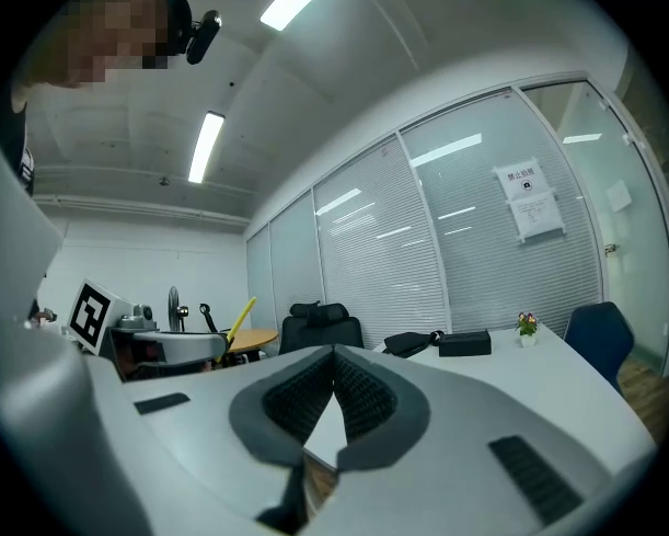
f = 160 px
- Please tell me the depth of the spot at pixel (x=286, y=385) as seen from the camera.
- About 63 millimetres.
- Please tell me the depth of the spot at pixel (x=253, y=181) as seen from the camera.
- About 2976 millimetres.
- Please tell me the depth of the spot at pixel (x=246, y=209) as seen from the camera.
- About 3206 millimetres.
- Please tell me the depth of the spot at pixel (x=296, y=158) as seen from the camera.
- About 2040 millimetres.
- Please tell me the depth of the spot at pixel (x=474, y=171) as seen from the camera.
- About 766 millimetres.
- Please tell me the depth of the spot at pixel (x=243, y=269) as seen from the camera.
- About 3071 millimetres.
